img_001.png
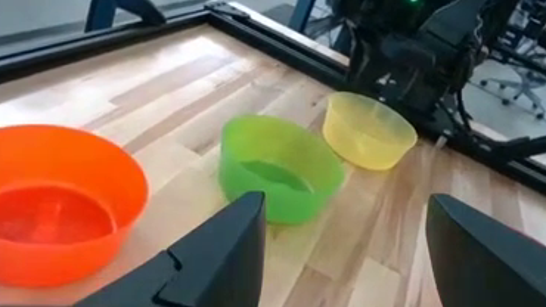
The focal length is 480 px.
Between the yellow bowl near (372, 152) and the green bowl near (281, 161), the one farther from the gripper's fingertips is the yellow bowl.
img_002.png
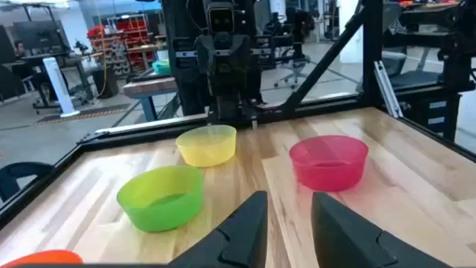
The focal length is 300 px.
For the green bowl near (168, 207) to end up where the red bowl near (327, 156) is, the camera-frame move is 22.8 cm right, 6.4 cm up and 13.8 cm forward.
